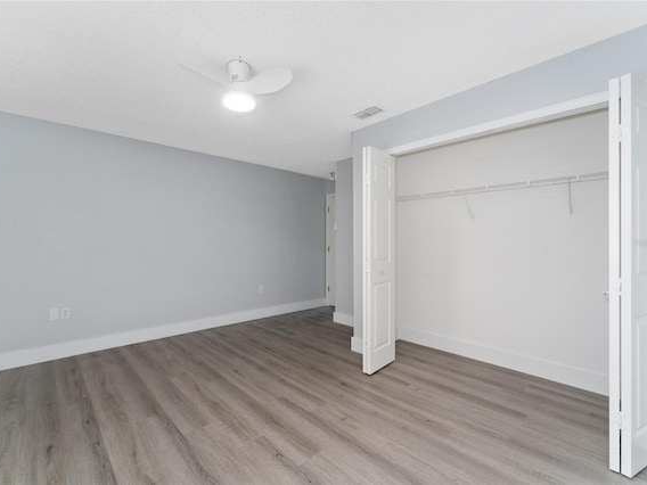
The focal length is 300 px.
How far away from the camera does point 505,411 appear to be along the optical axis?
93.1 inches

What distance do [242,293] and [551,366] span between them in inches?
159

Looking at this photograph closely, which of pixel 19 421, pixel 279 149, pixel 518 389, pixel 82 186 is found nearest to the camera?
pixel 19 421

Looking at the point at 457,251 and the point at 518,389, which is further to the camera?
the point at 457,251

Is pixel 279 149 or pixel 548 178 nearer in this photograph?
pixel 548 178

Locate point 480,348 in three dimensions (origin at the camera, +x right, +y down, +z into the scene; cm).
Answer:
(170, 116, 337)

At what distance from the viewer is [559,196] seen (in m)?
2.91

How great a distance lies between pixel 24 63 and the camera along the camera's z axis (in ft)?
7.02

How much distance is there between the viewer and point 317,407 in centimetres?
239

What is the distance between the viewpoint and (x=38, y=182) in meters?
3.15

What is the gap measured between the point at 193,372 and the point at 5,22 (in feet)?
9.79

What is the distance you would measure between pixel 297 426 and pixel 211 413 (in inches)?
27.2

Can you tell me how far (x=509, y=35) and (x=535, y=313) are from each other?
2450 mm

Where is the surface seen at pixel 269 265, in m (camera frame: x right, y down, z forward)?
(-0.97, 0.41, 5.30)

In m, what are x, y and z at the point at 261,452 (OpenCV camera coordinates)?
(-0.39, 1.30, 1.85)

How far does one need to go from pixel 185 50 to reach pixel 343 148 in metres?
2.56

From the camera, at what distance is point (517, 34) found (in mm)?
2024

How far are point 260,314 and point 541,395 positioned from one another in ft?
12.6

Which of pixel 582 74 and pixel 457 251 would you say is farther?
pixel 457 251

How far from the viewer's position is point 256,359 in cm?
335

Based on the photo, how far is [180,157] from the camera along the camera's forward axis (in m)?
4.24

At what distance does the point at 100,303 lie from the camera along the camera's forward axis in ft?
11.7

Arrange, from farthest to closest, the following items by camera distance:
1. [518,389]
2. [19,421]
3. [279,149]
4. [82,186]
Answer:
[279,149] > [82,186] > [518,389] > [19,421]
